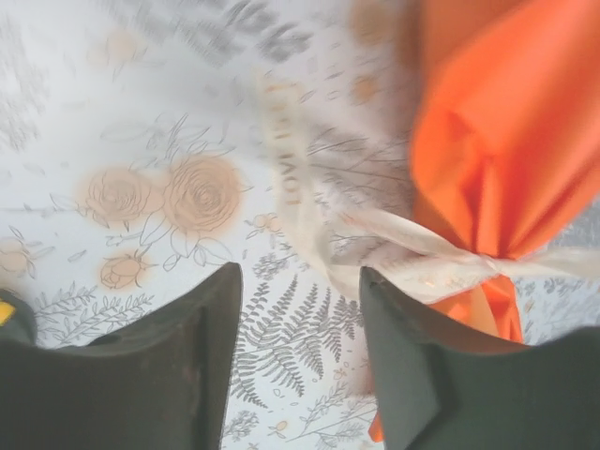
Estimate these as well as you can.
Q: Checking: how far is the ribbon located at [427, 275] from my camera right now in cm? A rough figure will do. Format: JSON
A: {"estimate_cm": 24}
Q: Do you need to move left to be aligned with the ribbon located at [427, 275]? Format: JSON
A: {"estimate": false}
